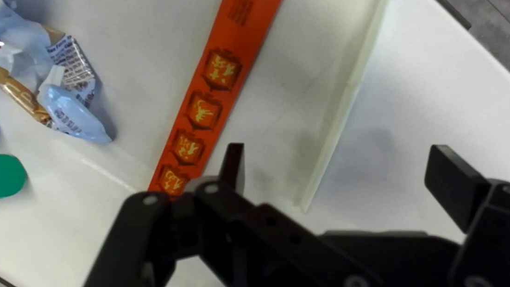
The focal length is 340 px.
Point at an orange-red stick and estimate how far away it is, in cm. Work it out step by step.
Location: (226, 69)
Endpoints: (199, 60), (244, 79)
Size in the image = √((244 - 199)² + (79 - 60)²) = 49 px
True size ≈ 2.8 cm
Distance = focal length × true size / size in the image = 340 × 2.8 / 49 = 19.4 cm
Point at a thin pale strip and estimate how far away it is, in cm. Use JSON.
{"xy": [351, 92], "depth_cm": 18.5}
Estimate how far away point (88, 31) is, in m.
0.197
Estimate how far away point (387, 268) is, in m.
0.083
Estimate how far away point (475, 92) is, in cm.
17.6
